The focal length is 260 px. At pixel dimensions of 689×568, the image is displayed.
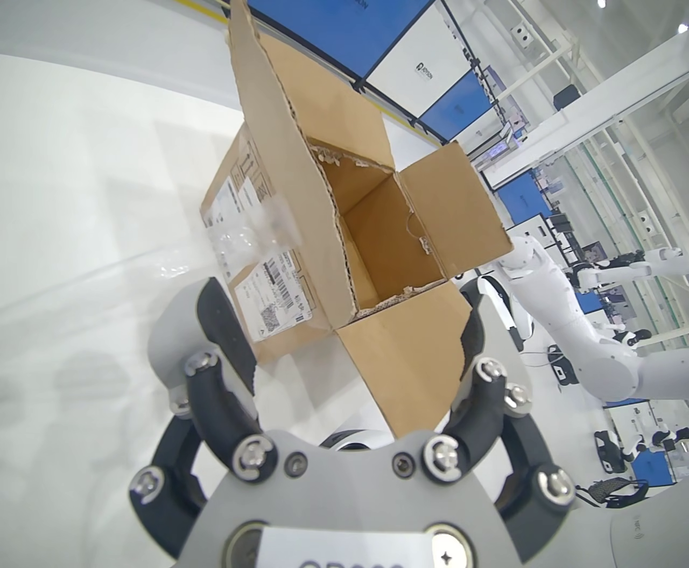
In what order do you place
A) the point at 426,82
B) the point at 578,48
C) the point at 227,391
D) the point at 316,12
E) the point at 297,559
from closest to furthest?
the point at 297,559, the point at 227,391, the point at 316,12, the point at 426,82, the point at 578,48

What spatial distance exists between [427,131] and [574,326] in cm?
414.1

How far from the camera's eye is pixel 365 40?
2.227m

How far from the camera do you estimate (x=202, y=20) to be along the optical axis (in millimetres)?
1456

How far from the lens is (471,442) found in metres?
0.064

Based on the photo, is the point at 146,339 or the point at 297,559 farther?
the point at 146,339

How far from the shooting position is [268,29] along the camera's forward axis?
6.074ft

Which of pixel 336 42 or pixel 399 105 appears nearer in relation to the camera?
pixel 336 42

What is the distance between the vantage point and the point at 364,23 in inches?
82.09

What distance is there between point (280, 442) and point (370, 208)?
1.537 ft

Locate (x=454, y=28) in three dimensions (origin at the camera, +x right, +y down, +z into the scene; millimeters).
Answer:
(1060, -2602, 2417)

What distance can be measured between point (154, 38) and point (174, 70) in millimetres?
223

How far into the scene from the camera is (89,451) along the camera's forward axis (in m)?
0.203

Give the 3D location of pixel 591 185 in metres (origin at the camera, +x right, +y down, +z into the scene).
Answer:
(4.903, -2.002, 4.891)

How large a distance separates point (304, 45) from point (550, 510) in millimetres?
2929

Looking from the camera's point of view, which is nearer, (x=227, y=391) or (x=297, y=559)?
(x=297, y=559)

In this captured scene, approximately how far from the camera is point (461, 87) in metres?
3.208

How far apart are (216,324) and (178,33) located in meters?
2.067

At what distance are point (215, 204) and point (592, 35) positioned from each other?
703.3cm

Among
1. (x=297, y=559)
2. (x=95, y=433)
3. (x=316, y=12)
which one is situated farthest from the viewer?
(x=316, y=12)

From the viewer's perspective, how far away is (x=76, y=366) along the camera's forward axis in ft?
0.724

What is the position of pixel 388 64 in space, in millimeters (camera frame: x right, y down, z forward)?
(400, -2287, 2574)

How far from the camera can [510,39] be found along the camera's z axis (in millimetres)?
4362
